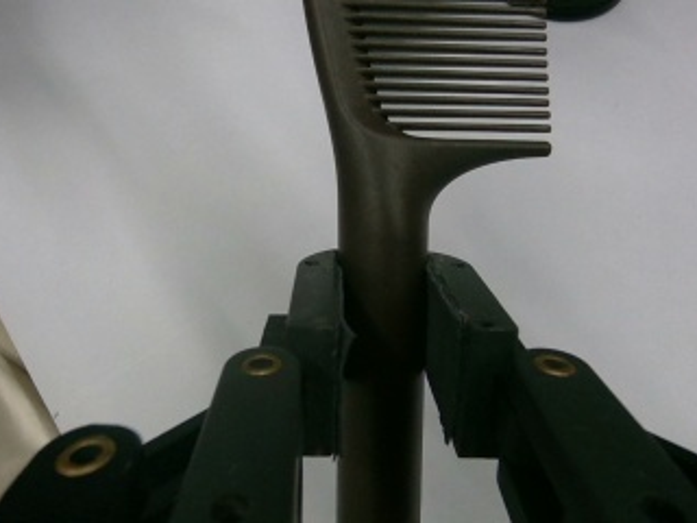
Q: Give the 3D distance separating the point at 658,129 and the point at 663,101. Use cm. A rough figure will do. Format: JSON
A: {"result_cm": 2}
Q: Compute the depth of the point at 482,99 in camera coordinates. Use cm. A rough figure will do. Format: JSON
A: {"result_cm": 8}
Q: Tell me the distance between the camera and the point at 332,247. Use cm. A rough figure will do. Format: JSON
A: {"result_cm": 20}
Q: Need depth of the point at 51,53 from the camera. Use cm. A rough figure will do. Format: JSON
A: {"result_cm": 24}
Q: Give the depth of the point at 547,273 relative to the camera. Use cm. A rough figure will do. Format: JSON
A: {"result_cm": 20}
